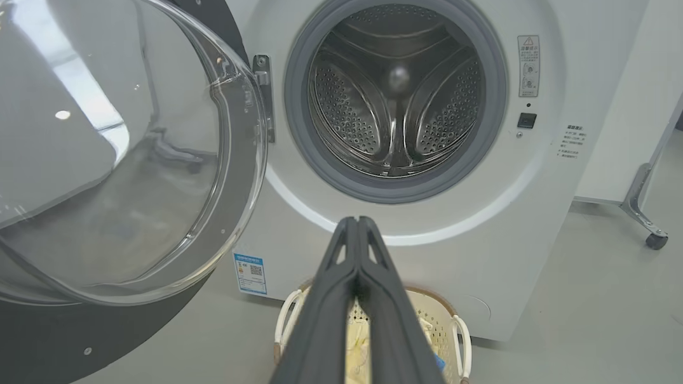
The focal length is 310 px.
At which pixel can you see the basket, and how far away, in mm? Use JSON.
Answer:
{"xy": [466, 346], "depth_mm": 459}

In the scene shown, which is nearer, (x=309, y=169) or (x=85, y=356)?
(x=85, y=356)

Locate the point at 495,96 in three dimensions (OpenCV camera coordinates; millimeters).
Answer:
(213, -133, 419)

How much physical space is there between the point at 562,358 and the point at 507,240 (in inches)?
12.96

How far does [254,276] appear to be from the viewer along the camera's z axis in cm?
67.3

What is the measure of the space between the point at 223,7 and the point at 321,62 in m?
0.15

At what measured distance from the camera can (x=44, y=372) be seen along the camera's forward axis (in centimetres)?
26.1

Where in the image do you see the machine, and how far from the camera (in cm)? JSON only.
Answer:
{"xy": [457, 258], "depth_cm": 54.0}

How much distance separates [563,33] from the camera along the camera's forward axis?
355 millimetres

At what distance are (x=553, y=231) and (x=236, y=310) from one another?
24.94 inches

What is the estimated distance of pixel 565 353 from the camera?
61.8 centimetres

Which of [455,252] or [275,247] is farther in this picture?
[275,247]

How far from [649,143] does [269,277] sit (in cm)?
124.8

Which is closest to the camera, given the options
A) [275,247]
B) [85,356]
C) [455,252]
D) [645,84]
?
[85,356]

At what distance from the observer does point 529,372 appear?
58.4 cm

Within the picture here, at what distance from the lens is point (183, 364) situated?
589mm

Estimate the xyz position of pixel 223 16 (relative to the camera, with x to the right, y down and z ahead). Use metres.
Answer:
(-0.138, -0.206, 0.361)

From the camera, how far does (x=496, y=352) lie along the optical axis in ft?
2.04

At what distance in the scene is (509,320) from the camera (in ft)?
1.90
